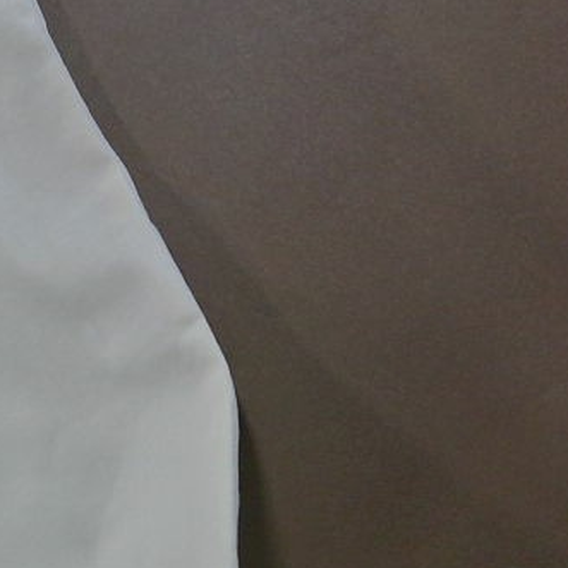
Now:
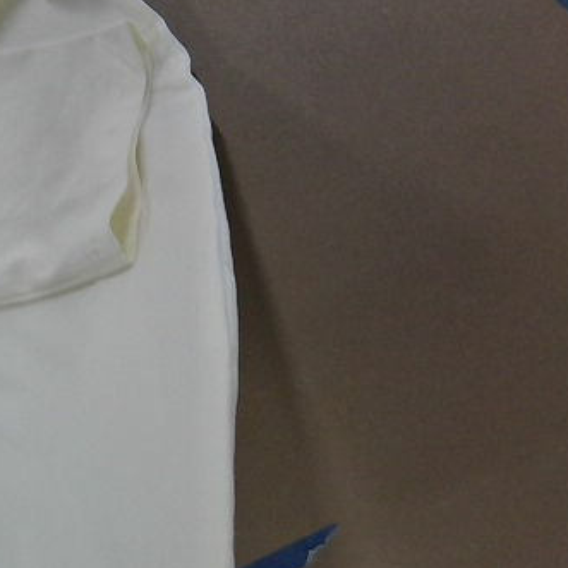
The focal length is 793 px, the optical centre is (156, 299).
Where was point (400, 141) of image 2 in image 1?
[473, 196]
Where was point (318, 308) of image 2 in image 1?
[353, 444]
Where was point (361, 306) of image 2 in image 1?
[421, 444]
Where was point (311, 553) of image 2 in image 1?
out of view
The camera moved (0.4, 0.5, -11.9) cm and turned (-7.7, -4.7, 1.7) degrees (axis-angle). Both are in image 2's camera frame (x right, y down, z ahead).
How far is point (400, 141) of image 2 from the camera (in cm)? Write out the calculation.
Match in image 1: (473, 196)
Lens distortion: small
Corrected for the turn = (473, 196) rotated by (7.7, 4.7, -1.7) degrees = (557, 68)
Parallax in x = 557 - 400 = 157 px
Pixels from centre = 557 - 156 = 401 px
Depth = (focal length * move right - pixels from centre * move ahead) / parallax = (793 * 0.4 - 401 * (-11.9)) / 157 = (317.2 - (-4771.9)) / 157 = 5089.1 / 157 = 32.4 cm
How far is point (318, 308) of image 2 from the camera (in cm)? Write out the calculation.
Match in image 1: (353, 444)
Lens distortion: small
Corrected for the turn = (353, 444) rotated by (7.7, 4.7, -1.7) degrees = (423, 331)
Parallax in x = 423 - 318 = 105 px
Pixels from centre = 423 - 156 = 267 px
Depth = (focal length * move right - pixels from centre * move ahead) / parallax = (793 * 0.4 - 267 * (-11.9)) / 105 = (317.2 - (-3177.3)) / 105 = 3494.5 / 105 = 33.3 cm
